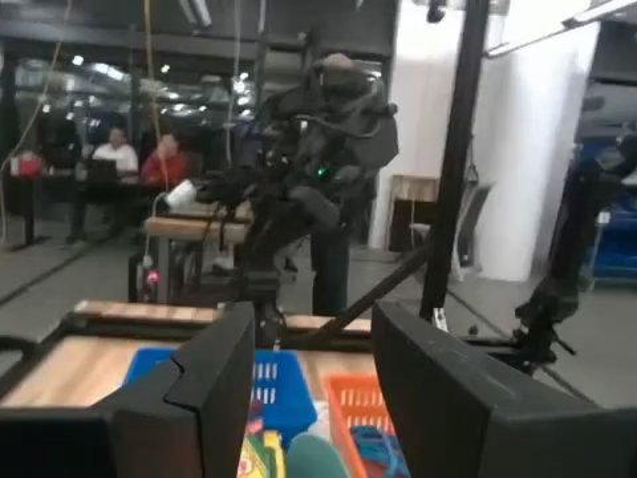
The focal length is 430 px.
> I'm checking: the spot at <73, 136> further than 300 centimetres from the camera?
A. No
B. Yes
B.
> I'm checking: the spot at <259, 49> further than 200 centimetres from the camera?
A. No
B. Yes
B.
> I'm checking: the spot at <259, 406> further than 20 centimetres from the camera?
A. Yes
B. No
A.
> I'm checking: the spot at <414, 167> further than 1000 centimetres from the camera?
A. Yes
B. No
B.
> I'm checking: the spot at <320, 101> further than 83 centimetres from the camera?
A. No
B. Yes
A.
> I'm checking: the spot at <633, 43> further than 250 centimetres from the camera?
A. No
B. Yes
B.
